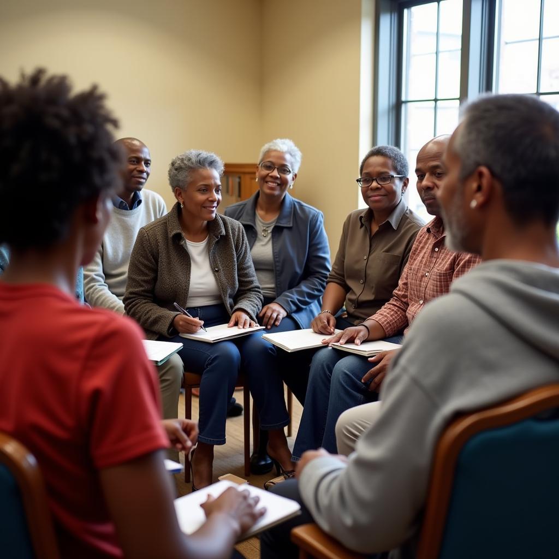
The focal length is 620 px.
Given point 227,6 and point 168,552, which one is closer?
point 168,552

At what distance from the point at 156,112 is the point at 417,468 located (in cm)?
420

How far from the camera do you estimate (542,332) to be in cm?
93

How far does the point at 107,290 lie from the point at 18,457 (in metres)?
2.44

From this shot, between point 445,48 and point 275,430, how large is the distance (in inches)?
102

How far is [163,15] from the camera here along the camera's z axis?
182 inches

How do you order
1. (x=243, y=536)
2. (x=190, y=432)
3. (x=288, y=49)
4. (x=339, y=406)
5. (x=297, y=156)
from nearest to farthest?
(x=243, y=536), (x=190, y=432), (x=339, y=406), (x=297, y=156), (x=288, y=49)

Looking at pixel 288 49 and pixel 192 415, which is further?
pixel 288 49

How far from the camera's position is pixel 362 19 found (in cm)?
401

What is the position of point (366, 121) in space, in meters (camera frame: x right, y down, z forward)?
(0.59, -1.06, 4.15)

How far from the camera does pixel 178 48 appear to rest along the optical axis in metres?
4.72

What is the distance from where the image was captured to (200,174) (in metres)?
2.84

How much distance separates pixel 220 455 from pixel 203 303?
0.78 metres

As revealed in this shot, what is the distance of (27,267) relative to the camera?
2.93 ft

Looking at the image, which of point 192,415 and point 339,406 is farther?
point 192,415

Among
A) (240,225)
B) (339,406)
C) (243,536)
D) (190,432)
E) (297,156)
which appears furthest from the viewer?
(297,156)

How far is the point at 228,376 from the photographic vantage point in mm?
2564

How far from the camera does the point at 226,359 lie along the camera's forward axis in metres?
2.56

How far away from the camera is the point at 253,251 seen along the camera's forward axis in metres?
3.30

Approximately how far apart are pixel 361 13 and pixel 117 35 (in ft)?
5.78

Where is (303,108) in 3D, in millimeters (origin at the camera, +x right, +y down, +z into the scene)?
(183, -1284, 4637)

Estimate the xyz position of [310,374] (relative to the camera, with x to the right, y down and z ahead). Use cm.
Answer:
(12, 38, 249)

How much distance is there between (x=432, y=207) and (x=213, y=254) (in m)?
1.05
